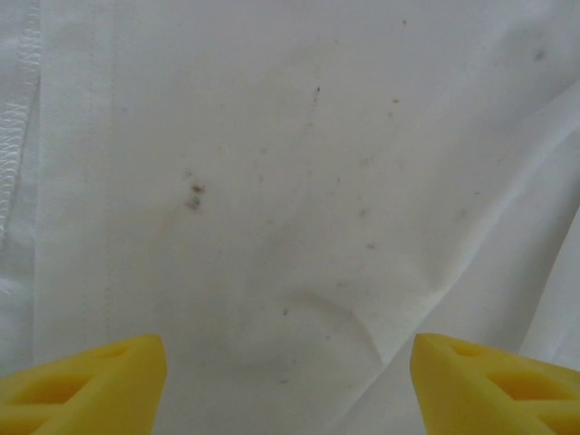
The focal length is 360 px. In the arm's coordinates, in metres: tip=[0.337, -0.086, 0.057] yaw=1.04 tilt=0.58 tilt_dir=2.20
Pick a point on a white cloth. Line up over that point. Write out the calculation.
White cloth: at (275, 178)
Spot straight below the gripper: (260, 322)
Offset right in the picture ≈ 0.005 m
Offset up in the picture ≈ 0.053 m
Picture right, in the arm's axes = (cos(yaw), sin(yaw)) = (cos(1.04), sin(1.04)) = (0.506, 0.862)
Picture up, in the arm's axes = (-sin(yaw), cos(yaw)) = (-0.862, 0.506)
Move = offset right * picture right + offset up * picture up = 0.005 * (0.506, 0.862) + 0.053 * (-0.862, 0.506) = (-0.043, 0.031) m
Target = tip + move = (0.337, -0.086) + (-0.043, 0.031) = (0.294, -0.055) m
Length of the move = sqrt((-0.043)^2 + 0.031^2) = 0.053 m
Lined up already (within 0.02 m)? 0.053 >= 0.02, so no
